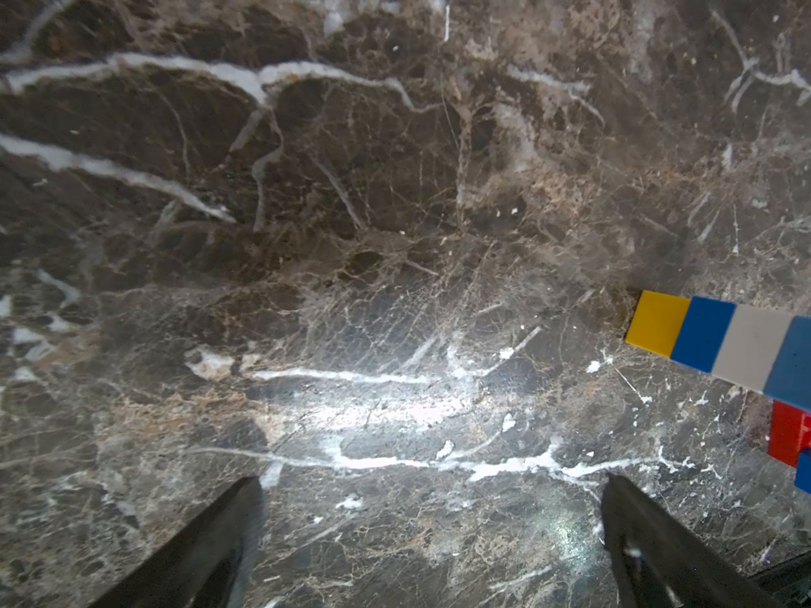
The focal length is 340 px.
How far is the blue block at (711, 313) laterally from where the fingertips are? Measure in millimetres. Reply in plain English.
Lining my fingers up with the blue block at (711, 313) takes a sideways move of 130 mm right.
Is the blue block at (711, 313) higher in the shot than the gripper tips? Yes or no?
Yes.
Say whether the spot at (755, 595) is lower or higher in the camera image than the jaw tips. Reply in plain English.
In the camera image, the spot at (755, 595) appears lower than the jaw tips.
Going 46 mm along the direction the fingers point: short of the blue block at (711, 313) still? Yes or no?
Yes.
